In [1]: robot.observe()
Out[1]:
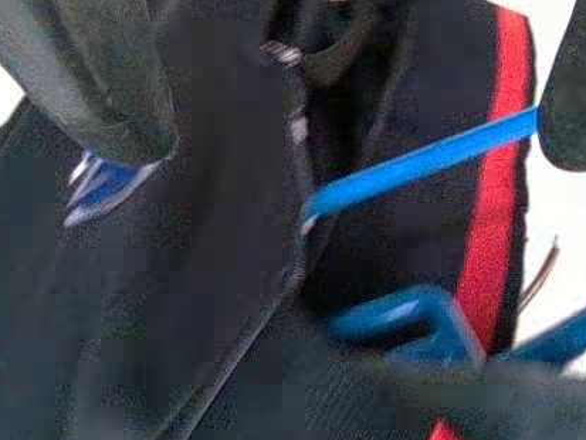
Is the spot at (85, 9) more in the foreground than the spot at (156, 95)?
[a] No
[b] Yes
[b]
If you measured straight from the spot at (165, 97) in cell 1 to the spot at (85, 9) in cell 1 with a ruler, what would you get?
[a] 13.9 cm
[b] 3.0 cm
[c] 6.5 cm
[b]
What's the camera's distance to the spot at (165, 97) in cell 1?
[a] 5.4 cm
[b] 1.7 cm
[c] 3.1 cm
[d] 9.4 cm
[d]
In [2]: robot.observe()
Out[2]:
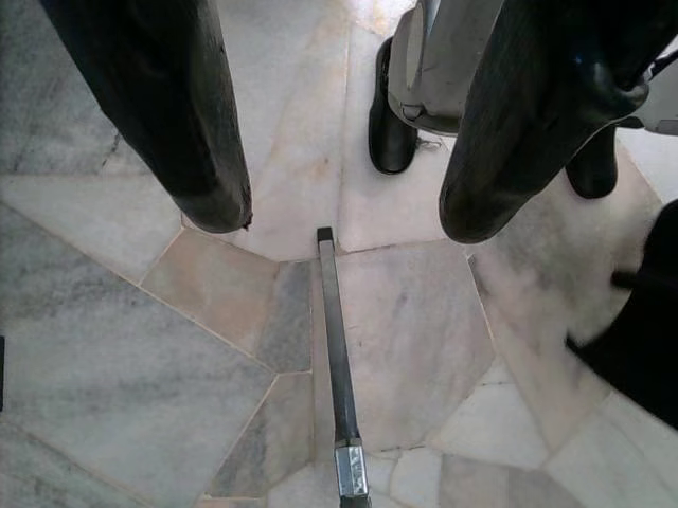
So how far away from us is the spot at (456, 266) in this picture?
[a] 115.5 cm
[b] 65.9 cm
[b]
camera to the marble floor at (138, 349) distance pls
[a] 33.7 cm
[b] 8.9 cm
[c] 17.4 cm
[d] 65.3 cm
[d]
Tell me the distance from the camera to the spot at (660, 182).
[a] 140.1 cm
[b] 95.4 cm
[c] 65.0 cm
[c]
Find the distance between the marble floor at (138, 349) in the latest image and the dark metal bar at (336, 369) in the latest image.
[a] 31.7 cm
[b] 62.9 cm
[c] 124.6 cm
[a]
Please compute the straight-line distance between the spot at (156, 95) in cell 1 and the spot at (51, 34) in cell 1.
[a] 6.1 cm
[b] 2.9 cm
[b]
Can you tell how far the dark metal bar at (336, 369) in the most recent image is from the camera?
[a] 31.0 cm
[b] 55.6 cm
[b]
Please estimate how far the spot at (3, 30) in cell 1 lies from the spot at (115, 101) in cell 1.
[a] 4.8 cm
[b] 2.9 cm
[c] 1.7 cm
[c]
